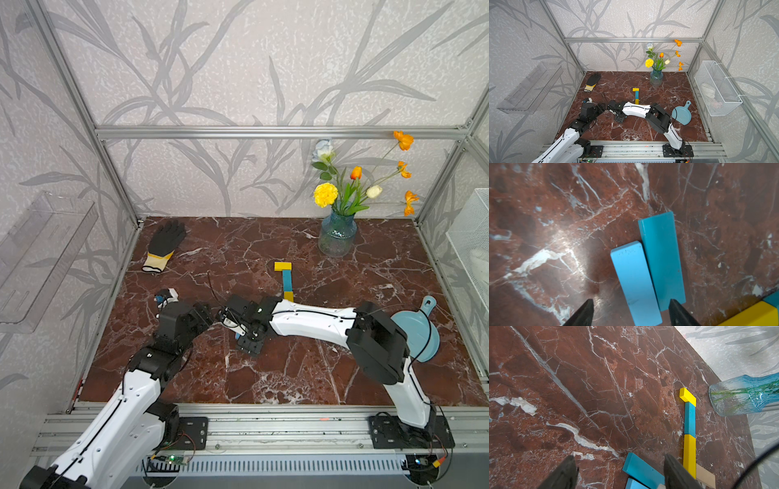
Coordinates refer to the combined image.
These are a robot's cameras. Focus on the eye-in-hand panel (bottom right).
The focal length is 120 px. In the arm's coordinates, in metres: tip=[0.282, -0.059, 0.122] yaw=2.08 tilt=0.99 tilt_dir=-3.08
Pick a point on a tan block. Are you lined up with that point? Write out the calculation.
Tan block: pixel (705, 476)
Going straight down, the gripper lands at: (576, 452)
Offset right in the image ~ 0.324 m
Offset up in the image ~ -0.061 m
Image right, in the arm's axes = (cos(yaw), sin(yaw)) = (cos(2.08), sin(2.08)) = (-0.487, 0.873)
Image up, in the arm's axes = (-sin(yaw), cos(yaw)) = (-0.873, -0.487)
Move = offset right * image right + offset up * image up = 0.324 * (-0.487, 0.873) + (-0.061) * (-0.873, -0.487) = (-0.105, 0.313) m
Target = tip + move = (0.282, -0.059) + (-0.105, 0.313) = (0.177, 0.254) m
Length of the move = sqrt((-0.105)**2 + 0.313**2) = 0.330 m
Lined up (within 0.02 m)? 0.330 >= 0.02, so no
